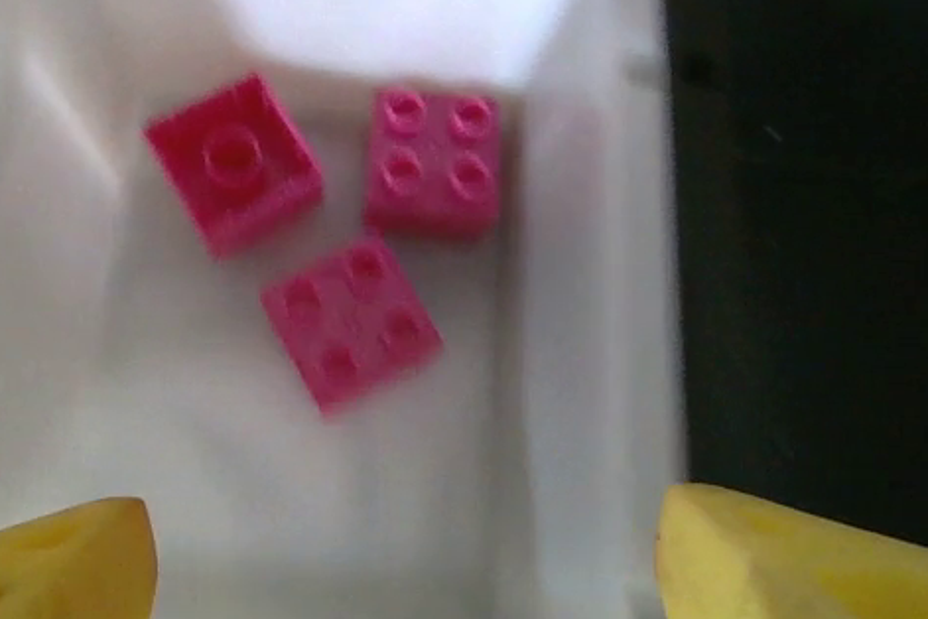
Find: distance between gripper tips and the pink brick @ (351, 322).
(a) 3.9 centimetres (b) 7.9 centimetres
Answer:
b
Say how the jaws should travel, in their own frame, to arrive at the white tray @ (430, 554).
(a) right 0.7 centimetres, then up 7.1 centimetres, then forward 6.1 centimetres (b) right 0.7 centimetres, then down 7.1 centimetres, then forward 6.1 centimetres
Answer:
b
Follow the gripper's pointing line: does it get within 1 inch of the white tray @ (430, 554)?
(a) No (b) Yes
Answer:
a
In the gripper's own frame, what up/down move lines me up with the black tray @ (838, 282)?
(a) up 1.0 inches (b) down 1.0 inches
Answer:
b
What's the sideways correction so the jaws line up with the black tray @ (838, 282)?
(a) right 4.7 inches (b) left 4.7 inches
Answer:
a
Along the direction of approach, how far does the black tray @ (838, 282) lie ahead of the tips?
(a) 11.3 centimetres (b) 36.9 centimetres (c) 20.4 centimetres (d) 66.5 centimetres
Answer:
a
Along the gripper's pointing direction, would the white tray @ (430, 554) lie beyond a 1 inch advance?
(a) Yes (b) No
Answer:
a
